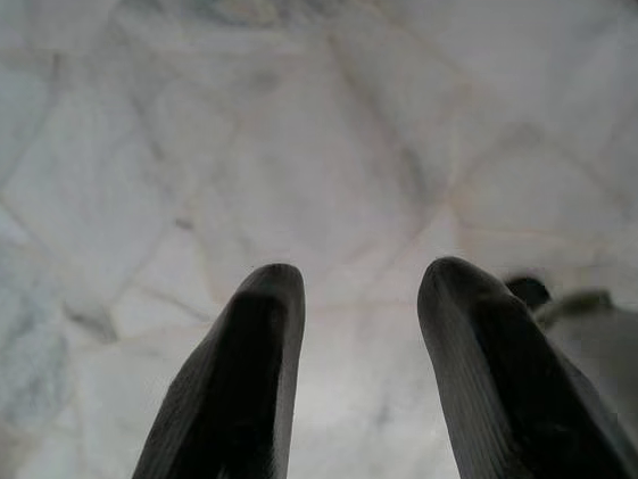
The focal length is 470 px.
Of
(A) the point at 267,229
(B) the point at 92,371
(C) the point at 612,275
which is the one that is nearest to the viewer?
(C) the point at 612,275

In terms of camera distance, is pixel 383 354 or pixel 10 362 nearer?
pixel 383 354

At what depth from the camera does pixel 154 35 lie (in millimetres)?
796

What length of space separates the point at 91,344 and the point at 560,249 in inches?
30.02

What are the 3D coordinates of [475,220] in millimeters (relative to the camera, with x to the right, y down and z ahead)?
(212, -26, 621)

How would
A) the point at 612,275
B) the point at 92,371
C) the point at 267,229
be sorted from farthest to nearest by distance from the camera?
1. the point at 92,371
2. the point at 267,229
3. the point at 612,275

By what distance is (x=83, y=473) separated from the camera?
2.694 feet

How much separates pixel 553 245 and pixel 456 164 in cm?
16.5

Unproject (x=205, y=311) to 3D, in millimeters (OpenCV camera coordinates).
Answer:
(-180, 114, 737)

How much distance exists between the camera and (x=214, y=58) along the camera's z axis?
2.464 ft

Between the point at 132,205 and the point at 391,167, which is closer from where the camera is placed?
the point at 391,167

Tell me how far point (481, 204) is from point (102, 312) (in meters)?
0.645

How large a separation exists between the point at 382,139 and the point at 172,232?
0.369 m

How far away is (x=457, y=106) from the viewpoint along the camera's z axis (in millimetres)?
630

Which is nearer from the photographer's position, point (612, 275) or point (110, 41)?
point (612, 275)

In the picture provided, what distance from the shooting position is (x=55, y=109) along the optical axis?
33.38 inches

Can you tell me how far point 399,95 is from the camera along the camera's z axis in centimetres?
65.3

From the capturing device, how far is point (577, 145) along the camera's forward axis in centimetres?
58.8

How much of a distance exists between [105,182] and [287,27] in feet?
1.334

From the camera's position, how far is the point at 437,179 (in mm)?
637

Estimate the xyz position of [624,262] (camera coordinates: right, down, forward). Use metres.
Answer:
(0.387, 0.029, 0.573)

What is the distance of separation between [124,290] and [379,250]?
0.442m

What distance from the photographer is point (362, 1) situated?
2.197 ft
